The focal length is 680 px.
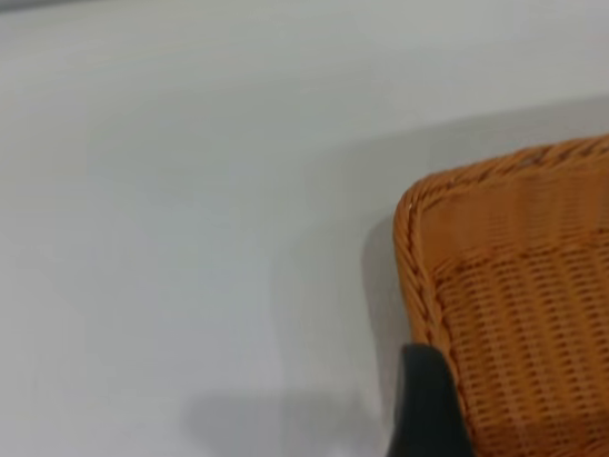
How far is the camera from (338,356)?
444 millimetres

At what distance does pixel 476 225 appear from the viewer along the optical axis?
431 mm

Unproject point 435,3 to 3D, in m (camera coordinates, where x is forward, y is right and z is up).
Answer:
(0.529, 0.100, 0.173)

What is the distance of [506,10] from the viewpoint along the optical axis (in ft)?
1.730

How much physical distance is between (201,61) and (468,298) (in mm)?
260

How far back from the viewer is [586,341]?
1.415 ft

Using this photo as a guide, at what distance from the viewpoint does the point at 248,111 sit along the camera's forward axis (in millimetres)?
499

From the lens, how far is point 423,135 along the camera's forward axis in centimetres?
49.4

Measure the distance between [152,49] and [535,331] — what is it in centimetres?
33.8

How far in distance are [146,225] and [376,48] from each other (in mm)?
216

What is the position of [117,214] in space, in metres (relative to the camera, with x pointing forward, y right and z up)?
(0.472, -0.129, 0.010)

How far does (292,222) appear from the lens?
47.2 cm

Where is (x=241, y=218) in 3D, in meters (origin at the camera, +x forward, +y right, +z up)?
(0.472, -0.044, 0.007)

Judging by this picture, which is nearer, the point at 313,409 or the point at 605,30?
the point at 313,409

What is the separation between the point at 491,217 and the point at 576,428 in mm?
316

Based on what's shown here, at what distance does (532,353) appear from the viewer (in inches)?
16.97

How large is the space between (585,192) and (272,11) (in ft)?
0.871

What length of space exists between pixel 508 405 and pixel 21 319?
1.341 feet

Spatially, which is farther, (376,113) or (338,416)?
(376,113)

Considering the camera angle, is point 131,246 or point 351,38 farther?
point 351,38

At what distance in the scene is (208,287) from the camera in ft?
1.498
